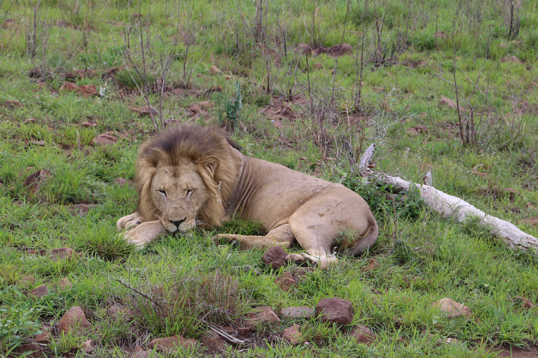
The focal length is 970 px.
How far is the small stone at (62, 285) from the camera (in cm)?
542.6
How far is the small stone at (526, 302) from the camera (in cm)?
614.5
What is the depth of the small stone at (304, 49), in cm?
1620.3
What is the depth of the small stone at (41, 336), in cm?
466.8
